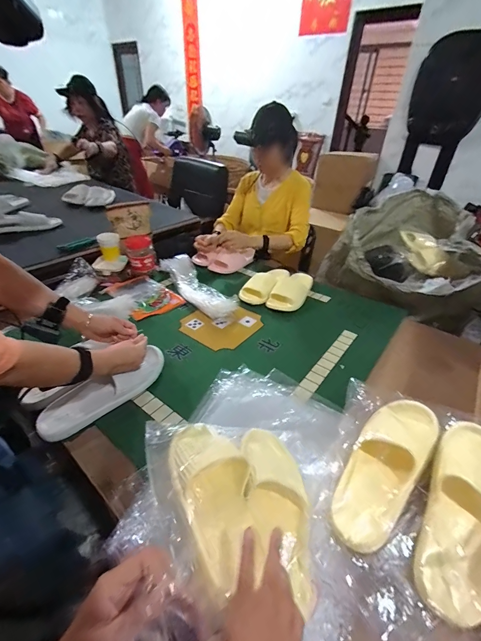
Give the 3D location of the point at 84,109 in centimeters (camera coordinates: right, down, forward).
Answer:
(-87.8, -118.7, 167.0)

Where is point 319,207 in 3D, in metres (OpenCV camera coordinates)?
(0.607, -0.872, 2.290)

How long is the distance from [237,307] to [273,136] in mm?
690

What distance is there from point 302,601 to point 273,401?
32.1 centimetres

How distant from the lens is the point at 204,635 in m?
0.27

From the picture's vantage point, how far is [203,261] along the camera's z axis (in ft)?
3.93

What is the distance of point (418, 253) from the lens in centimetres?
104.4

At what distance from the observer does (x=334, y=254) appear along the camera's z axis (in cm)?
106.0

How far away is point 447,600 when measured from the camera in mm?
368

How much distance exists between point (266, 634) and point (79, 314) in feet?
1.95

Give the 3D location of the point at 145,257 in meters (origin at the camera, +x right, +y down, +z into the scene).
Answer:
(-0.340, -0.226, 1.063)

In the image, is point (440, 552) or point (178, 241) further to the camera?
point (178, 241)

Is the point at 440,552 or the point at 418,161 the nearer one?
the point at 440,552

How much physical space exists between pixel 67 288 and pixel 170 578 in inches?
35.24

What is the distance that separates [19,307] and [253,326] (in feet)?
1.83

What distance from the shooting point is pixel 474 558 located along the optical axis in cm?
39.3

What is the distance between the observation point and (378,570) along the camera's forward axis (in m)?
0.41

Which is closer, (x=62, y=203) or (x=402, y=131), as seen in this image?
(x=62, y=203)

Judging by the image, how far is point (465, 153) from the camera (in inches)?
72.50

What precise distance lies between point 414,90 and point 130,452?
245.7 centimetres

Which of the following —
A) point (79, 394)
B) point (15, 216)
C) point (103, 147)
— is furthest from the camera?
point (103, 147)

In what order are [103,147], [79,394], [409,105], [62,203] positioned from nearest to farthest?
[79,394] < [62,203] < [103,147] < [409,105]

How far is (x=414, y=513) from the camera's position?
45.0 cm
